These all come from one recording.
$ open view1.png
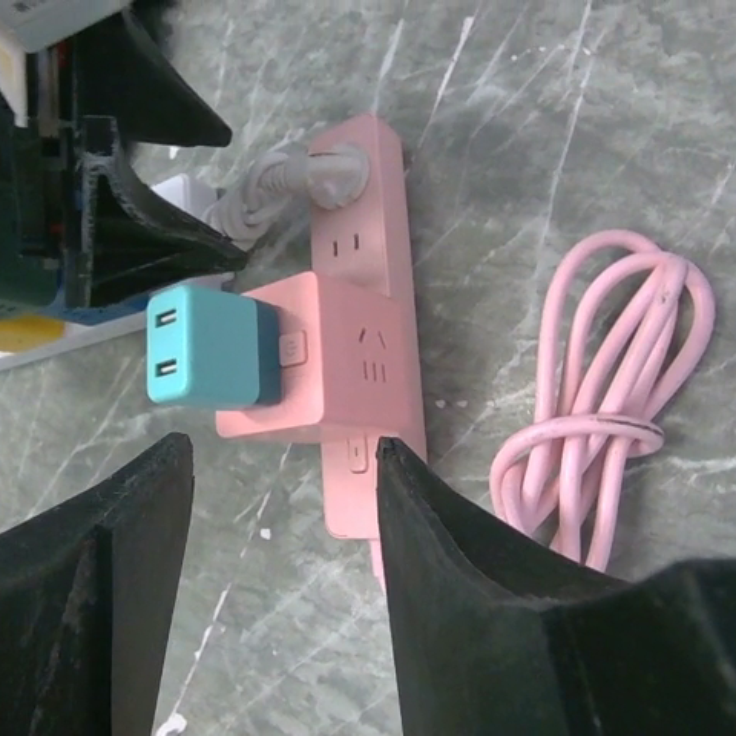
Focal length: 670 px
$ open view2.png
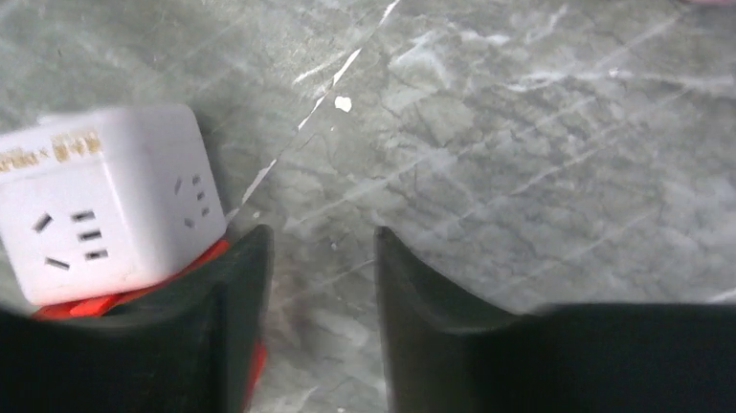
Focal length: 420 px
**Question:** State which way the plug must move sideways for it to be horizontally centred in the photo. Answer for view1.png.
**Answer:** right

